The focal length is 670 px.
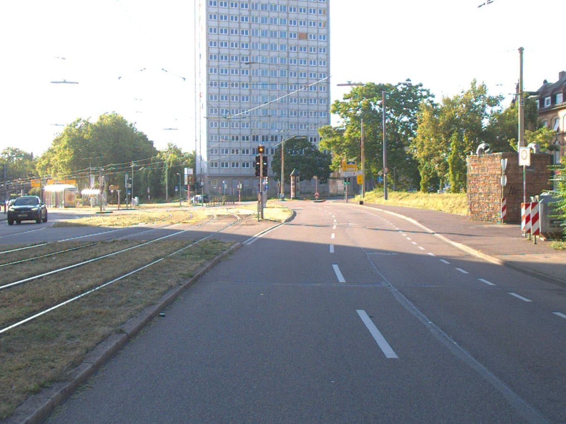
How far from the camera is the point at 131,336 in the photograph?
7.32 m

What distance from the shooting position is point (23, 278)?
1222 centimetres

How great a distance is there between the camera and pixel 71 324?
758 cm

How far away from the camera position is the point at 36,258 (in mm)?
16374

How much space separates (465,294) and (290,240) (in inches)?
495

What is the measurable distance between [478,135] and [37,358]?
216 feet

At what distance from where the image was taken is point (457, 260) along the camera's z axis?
1785cm

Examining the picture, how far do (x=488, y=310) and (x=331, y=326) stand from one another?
277cm

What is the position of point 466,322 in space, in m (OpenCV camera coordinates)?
(2.40, 1.38, 8.71)

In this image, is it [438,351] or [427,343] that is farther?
[427,343]

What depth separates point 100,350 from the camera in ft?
21.2

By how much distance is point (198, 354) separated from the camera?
22.5 ft

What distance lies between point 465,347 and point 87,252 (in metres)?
13.1

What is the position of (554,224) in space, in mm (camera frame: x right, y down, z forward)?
(9041, 403, 22173)

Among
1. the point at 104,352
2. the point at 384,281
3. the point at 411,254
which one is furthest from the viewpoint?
the point at 411,254

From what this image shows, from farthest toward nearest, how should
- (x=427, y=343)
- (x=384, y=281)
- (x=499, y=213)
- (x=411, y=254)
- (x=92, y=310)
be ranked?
(x=499, y=213) → (x=411, y=254) → (x=384, y=281) → (x=92, y=310) → (x=427, y=343)

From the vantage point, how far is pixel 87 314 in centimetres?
820

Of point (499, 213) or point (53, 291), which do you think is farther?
point (499, 213)

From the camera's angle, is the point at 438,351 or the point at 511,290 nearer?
the point at 438,351

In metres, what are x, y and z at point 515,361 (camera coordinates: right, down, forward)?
(2.34, 1.43, 6.72)

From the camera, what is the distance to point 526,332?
8179 millimetres

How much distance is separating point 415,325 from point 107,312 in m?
3.89

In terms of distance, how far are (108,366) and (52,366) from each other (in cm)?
64
